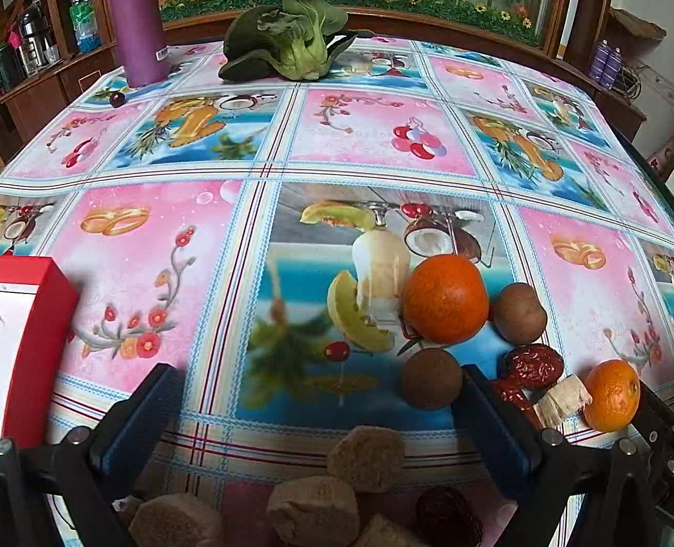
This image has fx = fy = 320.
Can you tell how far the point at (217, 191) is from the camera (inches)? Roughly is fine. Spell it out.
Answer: seven inches
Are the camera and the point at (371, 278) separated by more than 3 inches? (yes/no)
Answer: yes
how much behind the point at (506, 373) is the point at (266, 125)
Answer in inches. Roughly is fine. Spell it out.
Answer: four inches
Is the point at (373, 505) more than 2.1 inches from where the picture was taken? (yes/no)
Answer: yes
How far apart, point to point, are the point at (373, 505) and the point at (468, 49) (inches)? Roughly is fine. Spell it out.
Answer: fifty-two inches
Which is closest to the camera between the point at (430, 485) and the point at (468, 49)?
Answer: the point at (430, 485)
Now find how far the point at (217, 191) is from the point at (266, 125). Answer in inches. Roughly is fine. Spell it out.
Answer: three inches
